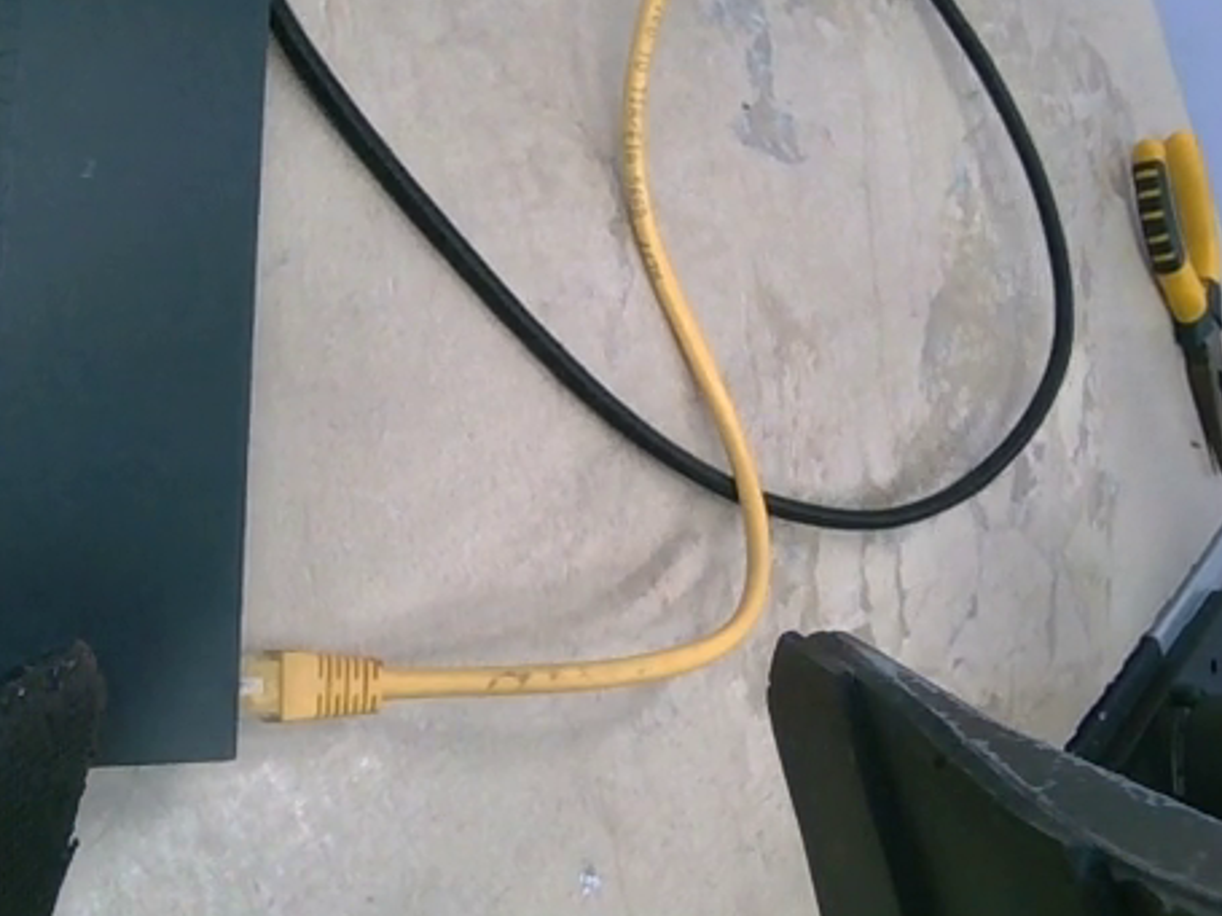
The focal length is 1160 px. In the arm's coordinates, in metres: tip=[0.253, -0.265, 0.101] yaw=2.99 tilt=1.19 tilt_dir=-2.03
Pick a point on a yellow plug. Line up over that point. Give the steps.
Yellow plug: pixel (296, 686)
Spot straight below the gripper: (241, 678)
Error right in the picture ≈ 0.014 m
Error up in the picture ≈ -0.001 m
Picture right, in the arm's axes = (cos(yaw), sin(yaw)) = (cos(2.99), sin(2.99)) = (-0.989, 0.151)
Picture up, in the arm's axes = (-sin(yaw), cos(yaw)) = (-0.151, -0.989)
Move = error right × picture right + error up × picture up = 0.014 × (-0.989, 0.151) + (-0.001) × (-0.151, -0.989) = (-0.014, 0.003) m
New position = tip + move = (0.253, -0.265) + (-0.014, 0.003) = (0.239, -0.262) m
Distance to move = √((-0.014)² + 0.003²) = 0.014 m
Lined up before moving (within 0.02 m)? 0.014 < 0.02, so yes
